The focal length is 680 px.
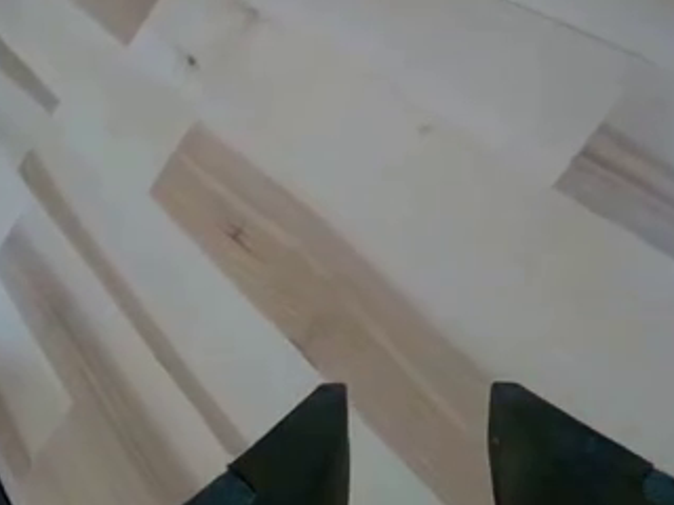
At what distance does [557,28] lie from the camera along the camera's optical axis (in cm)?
21.3

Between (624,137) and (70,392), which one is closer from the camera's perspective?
(624,137)

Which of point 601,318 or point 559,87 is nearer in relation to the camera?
point 601,318

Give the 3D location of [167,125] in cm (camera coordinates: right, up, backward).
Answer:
(-7.4, 5.5, -30.7)

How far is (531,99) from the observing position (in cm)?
21.1

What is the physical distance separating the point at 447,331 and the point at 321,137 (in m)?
0.091

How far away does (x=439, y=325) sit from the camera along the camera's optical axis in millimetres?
205

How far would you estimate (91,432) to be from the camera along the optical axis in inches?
10.91

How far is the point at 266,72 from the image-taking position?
11.06 inches

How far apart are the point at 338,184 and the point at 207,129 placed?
78 mm

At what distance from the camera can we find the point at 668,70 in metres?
0.190

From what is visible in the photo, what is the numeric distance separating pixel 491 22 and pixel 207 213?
0.419 ft

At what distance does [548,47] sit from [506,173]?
1.64 inches

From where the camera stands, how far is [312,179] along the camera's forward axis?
0.822 ft

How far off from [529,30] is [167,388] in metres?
0.179

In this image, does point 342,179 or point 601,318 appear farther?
point 342,179

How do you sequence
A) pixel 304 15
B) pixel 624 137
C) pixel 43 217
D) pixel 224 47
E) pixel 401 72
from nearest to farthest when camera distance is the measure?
1. pixel 624 137
2. pixel 401 72
3. pixel 304 15
4. pixel 224 47
5. pixel 43 217

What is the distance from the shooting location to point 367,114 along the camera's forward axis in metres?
0.245

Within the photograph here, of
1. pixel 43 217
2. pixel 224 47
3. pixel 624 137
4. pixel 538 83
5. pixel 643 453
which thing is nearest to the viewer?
pixel 643 453

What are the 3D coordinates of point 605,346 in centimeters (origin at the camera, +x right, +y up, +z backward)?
(7.0, -2.5, -17.6)

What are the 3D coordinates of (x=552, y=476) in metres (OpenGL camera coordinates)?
(0.027, -0.028, -0.082)

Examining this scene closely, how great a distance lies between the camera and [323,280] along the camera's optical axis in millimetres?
234

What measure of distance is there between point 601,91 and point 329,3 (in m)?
0.119
